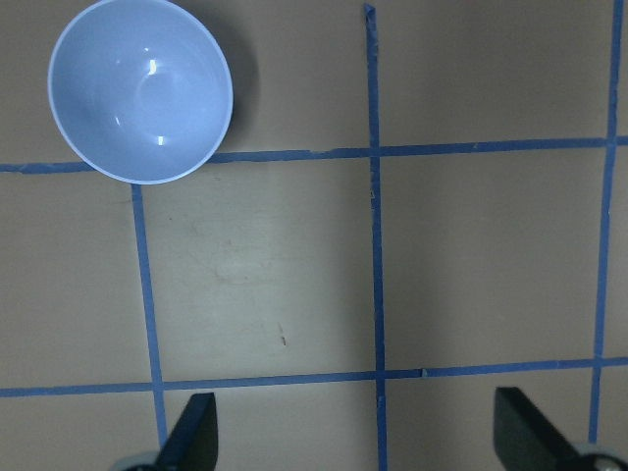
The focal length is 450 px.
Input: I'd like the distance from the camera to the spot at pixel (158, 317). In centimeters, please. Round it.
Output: Depth: 48 cm.
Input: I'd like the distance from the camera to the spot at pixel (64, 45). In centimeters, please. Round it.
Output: Depth: 37 cm.
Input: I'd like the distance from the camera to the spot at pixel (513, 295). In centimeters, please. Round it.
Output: Depth: 48 cm.
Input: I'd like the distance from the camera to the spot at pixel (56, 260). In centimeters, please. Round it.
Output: Depth: 46 cm.
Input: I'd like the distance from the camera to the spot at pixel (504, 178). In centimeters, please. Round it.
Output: Depth: 46 cm.
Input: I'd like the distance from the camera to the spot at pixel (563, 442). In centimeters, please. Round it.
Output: Depth: 11 cm.
